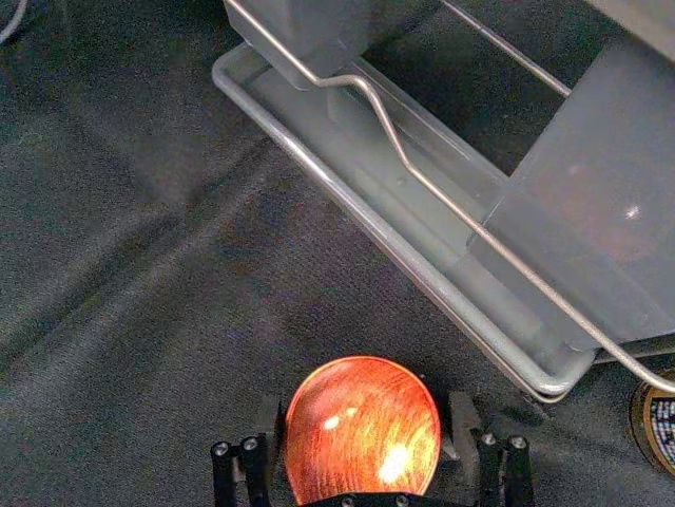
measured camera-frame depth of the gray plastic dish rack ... 147 mm
